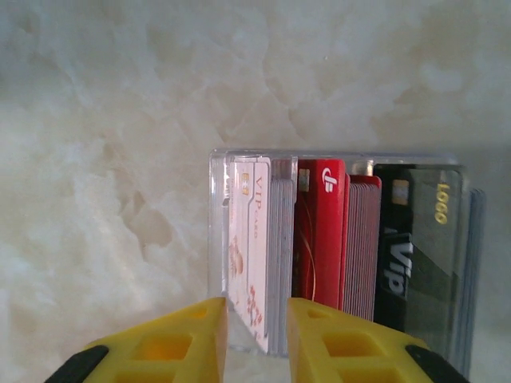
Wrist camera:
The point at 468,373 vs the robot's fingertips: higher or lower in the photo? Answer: lower
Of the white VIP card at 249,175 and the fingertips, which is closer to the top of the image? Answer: the white VIP card at 249,175
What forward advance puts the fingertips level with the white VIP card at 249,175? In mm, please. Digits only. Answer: 78
